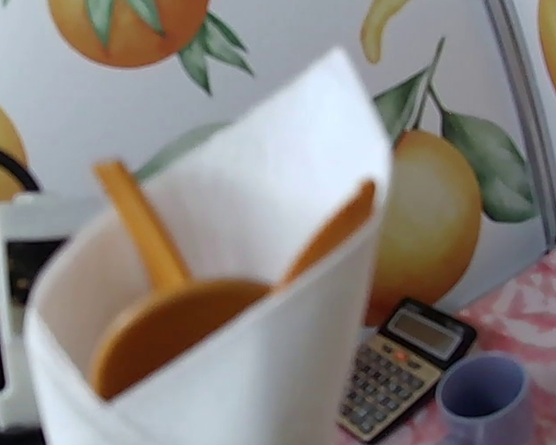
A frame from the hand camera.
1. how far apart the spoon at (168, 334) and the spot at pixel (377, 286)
I'd say 29.1 in.
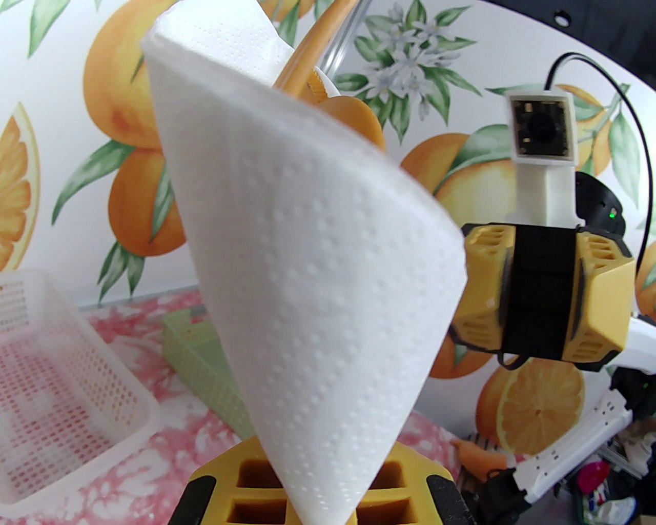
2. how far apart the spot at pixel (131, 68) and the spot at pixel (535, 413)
I'd say 40.4 in.
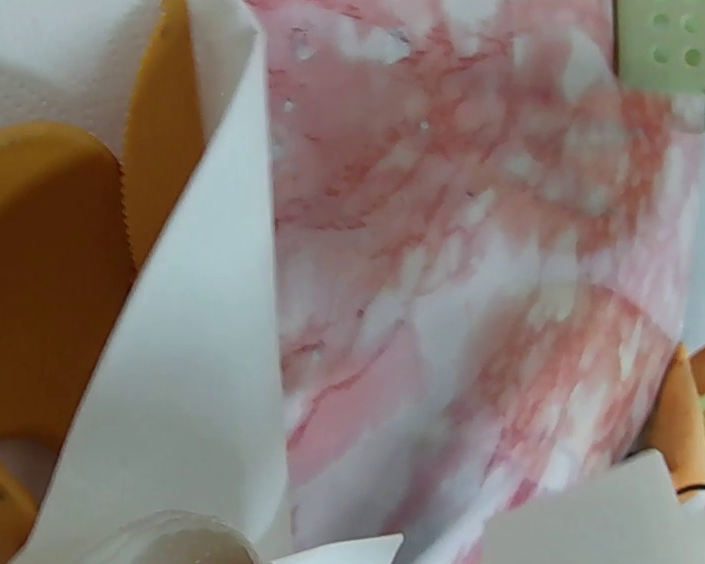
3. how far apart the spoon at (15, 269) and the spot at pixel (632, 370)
I'd say 17.0 in.
